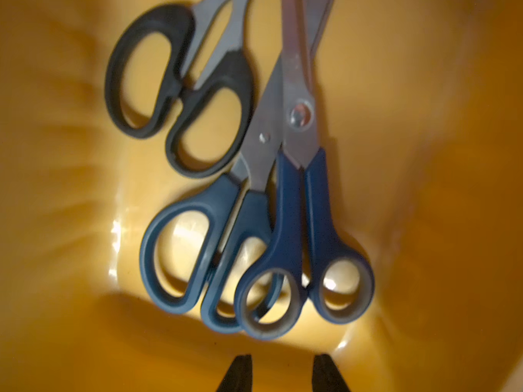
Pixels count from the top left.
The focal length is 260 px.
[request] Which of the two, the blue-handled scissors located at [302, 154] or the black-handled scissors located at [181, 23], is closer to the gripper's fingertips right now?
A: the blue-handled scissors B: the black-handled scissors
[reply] A
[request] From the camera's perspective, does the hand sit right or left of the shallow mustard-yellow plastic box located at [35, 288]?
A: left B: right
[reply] B
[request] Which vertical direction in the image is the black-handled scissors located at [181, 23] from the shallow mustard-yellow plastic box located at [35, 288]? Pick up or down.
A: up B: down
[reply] A
